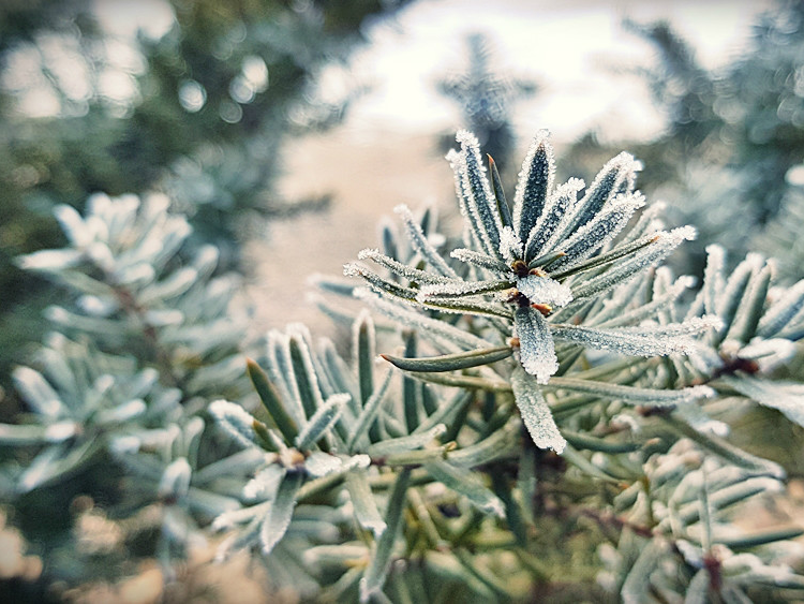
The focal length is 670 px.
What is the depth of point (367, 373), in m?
0.119
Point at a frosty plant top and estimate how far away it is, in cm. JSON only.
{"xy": [535, 271], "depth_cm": 9.3}
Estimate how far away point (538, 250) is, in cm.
9.3
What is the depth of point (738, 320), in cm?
11.5
